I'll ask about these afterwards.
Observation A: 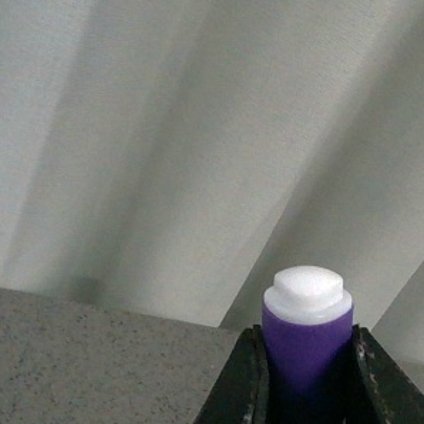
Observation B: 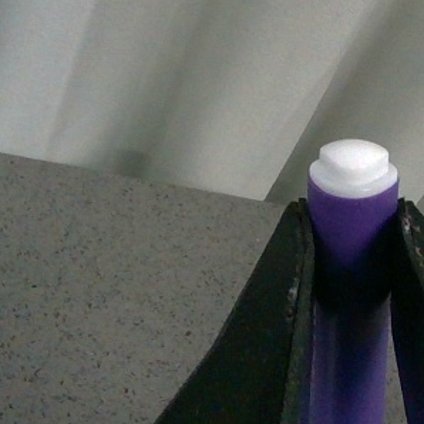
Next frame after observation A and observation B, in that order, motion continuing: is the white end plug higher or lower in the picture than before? higher
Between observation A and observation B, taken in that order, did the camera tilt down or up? down
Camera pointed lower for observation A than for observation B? no
